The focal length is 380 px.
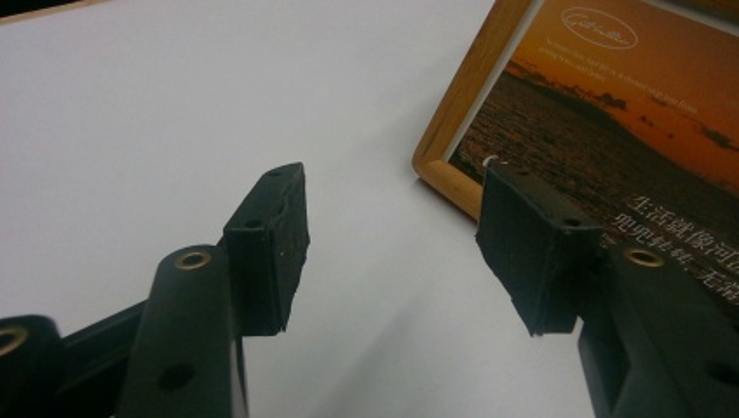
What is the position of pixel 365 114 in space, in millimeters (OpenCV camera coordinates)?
(-3, -64, 254)

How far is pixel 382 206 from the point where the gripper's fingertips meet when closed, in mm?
93

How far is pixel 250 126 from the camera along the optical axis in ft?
0.765

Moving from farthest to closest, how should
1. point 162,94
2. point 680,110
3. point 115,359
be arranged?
1. point 162,94
2. point 680,110
3. point 115,359

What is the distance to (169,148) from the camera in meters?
0.213

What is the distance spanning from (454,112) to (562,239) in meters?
0.127

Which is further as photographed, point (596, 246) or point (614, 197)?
point (614, 197)

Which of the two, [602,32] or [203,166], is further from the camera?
[203,166]

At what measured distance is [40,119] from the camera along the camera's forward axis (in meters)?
0.219

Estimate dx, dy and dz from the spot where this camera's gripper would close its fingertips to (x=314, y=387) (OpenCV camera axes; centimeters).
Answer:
(-2.5, 7.0, 3.0)

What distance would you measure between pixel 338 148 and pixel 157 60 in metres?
0.160

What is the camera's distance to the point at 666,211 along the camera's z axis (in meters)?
0.154

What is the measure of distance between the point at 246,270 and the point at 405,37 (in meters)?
0.315

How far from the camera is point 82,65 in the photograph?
260mm

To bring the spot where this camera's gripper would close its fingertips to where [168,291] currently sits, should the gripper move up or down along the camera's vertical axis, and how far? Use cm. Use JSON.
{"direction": "down", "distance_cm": 1.9}

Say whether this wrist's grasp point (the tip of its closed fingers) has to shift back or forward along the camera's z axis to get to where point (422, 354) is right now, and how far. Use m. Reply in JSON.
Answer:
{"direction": "forward", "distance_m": 0.042}

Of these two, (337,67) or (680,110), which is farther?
(337,67)

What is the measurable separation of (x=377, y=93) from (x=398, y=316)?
6.74 inches

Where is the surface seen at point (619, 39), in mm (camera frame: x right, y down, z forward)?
(99, -68, 149)

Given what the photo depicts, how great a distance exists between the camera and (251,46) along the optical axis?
299 millimetres

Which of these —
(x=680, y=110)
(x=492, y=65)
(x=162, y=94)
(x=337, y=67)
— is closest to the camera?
(x=680, y=110)

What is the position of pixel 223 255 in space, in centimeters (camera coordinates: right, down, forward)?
(-2.9, 0.9, 7.6)

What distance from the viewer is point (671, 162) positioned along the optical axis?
150 millimetres

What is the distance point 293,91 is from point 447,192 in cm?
13.6

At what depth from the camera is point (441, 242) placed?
0.189 meters

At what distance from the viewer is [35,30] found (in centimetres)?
28.4
